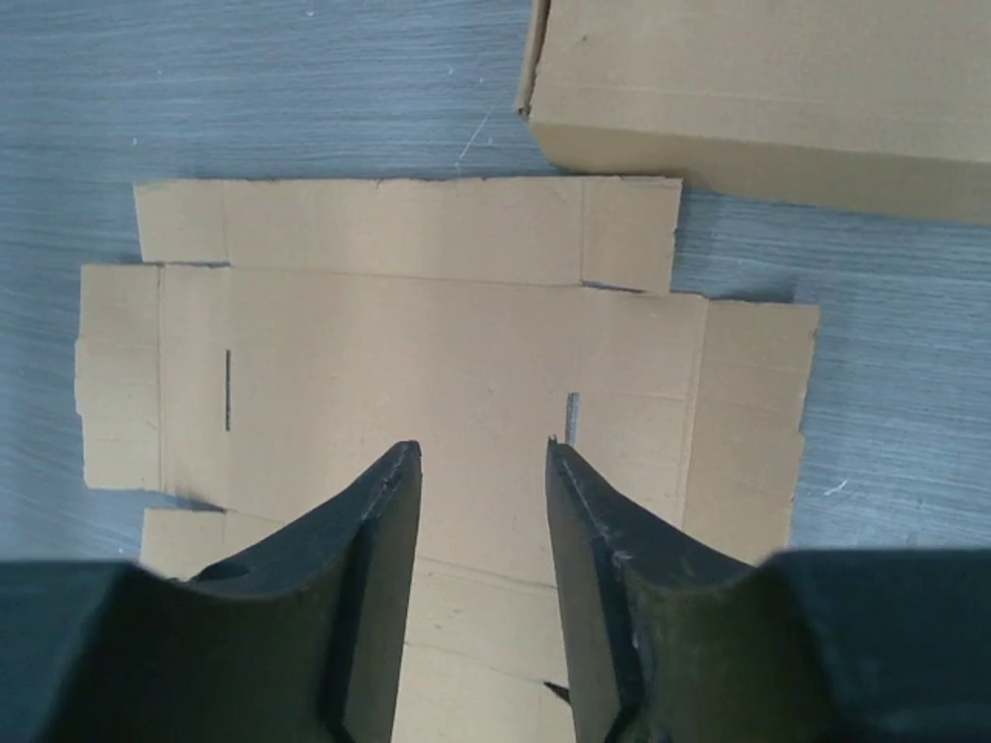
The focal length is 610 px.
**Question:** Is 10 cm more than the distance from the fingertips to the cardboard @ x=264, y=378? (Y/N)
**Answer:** N

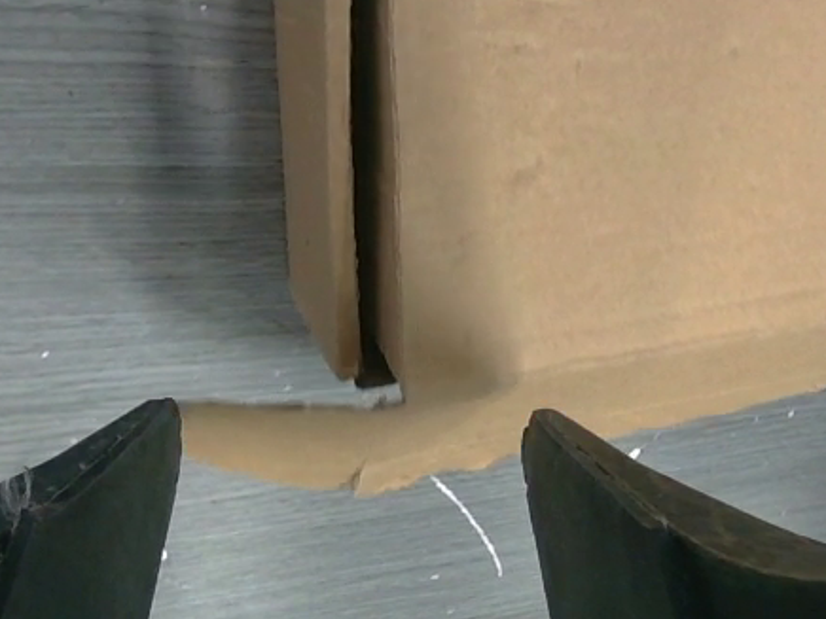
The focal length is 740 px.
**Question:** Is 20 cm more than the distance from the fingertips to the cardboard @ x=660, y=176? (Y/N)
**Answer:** Y

